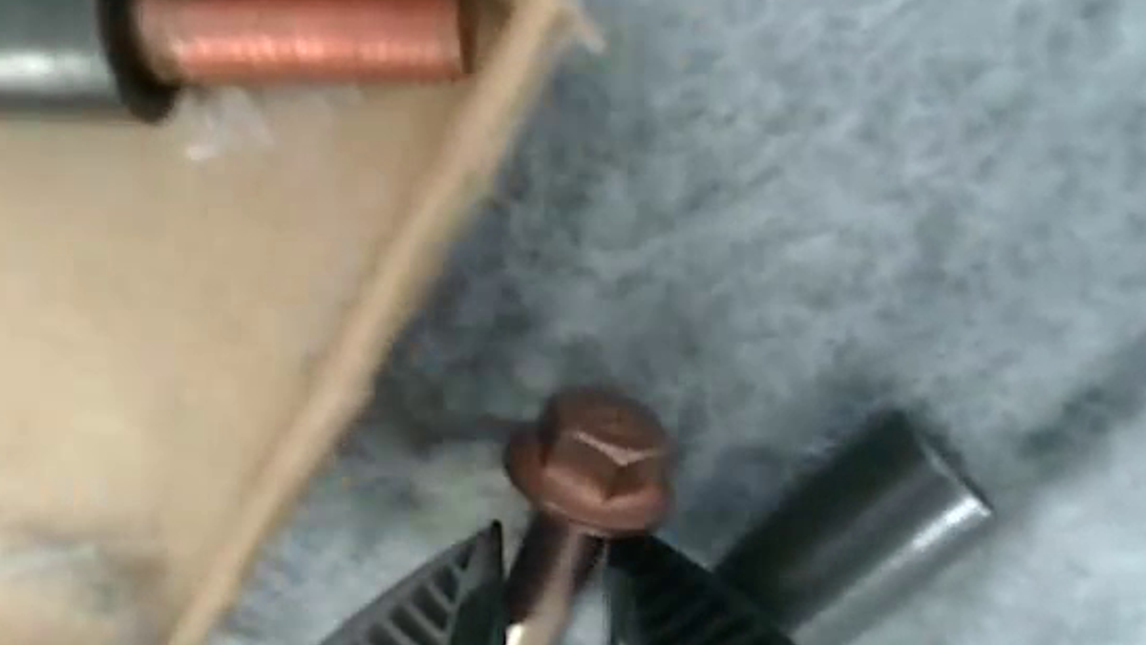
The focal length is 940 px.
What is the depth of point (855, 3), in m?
0.108
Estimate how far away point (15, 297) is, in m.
0.133
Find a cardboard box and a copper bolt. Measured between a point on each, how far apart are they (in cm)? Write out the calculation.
Cardboard box: at (175, 301), depth ≈ 13.2 cm
Copper bolt: at (213, 34), depth ≈ 10.9 cm
Offset across the image ≈ 3.1 cm
Depth offset = 13.2 − 10.9 = 2.3 cm
Total distance = √(offset across the image² + depth offset²) = √(3.1² + 2.3²) = 3.9 cm
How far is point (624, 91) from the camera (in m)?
0.113
